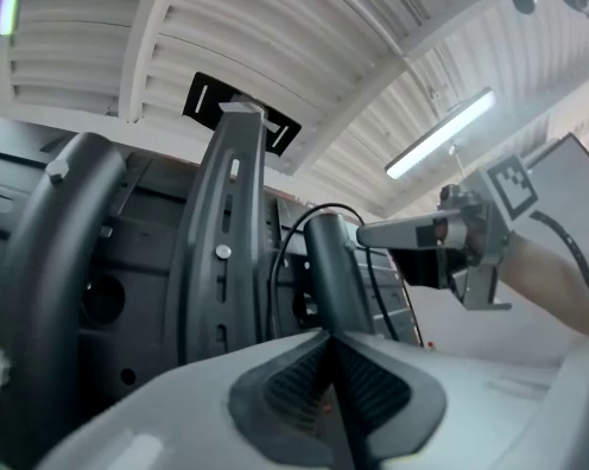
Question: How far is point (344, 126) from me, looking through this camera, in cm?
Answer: 121.8 centimeters.

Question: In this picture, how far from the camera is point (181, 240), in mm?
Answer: 125 millimeters.

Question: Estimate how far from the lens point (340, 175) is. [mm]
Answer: 1866 millimeters.

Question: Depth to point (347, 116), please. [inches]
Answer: 45.5 inches.

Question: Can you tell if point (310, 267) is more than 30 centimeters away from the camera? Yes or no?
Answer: No.

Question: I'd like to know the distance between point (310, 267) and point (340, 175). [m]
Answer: 1.894 meters.

